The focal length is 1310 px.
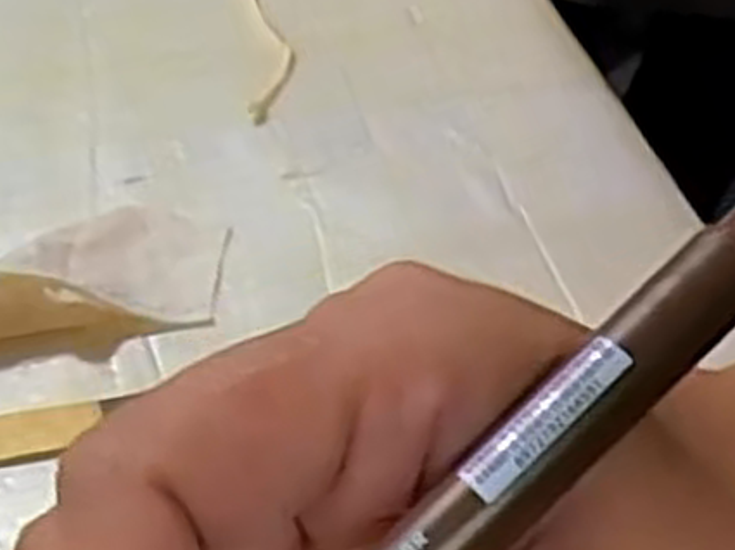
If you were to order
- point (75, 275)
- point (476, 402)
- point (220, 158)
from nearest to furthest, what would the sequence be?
point (476, 402), point (75, 275), point (220, 158)

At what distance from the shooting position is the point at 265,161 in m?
0.52

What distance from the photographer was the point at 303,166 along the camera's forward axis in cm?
51.7

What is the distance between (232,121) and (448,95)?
0.09 metres

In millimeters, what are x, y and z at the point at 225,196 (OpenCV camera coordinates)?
(-55, -30, 504)

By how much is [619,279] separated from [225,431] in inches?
14.32

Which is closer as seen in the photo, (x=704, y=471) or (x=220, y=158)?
(x=704, y=471)

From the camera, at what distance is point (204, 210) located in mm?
497

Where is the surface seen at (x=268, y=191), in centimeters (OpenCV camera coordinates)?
(-3.8, -3.3, 50.5)

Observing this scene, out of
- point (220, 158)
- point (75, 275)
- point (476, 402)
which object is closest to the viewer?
point (476, 402)

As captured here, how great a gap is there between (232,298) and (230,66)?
0.463 ft

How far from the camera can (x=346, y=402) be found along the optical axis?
14.7cm

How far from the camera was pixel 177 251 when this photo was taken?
1.572ft

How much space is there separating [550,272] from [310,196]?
96mm

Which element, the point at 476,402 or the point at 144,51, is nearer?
the point at 476,402

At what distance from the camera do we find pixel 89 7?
592 mm

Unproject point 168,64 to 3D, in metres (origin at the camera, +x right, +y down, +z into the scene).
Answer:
(-0.086, -0.091, 0.564)

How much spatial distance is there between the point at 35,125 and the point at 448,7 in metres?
0.20

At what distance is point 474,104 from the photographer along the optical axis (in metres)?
0.55

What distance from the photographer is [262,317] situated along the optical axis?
18.32 inches

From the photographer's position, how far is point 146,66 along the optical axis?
0.56 meters

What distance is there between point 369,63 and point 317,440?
0.43 meters
